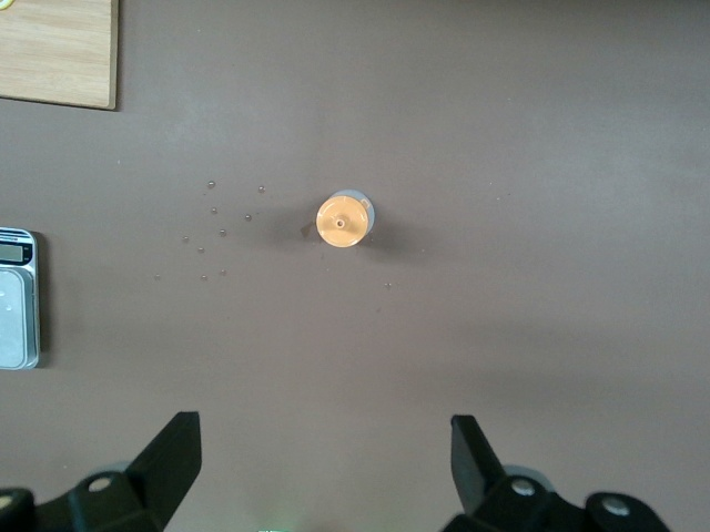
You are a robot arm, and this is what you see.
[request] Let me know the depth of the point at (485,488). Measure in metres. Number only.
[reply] 0.113
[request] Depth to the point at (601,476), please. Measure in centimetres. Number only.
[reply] 65.3
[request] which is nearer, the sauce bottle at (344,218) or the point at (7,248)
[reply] sauce bottle at (344,218)
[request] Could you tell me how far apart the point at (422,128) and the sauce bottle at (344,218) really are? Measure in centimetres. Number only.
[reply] 22.6
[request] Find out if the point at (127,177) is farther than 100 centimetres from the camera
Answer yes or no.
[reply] no
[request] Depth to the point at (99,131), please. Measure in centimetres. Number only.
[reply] 58.2
